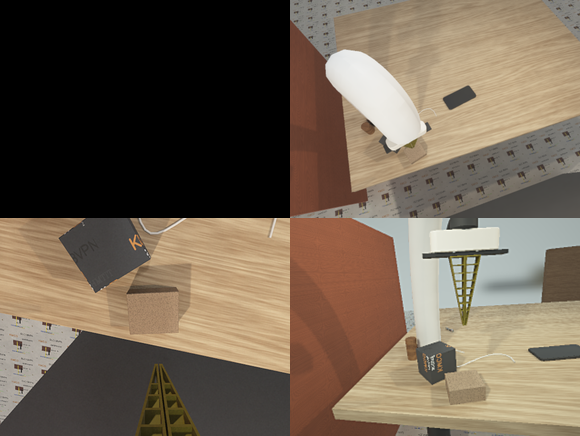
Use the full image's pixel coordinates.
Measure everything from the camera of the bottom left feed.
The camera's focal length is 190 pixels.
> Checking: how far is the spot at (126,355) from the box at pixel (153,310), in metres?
0.586
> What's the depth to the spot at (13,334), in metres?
1.150
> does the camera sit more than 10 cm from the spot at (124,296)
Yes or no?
yes
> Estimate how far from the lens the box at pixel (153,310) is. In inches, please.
10.3
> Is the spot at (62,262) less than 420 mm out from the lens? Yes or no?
yes
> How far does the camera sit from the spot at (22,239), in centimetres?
26.6
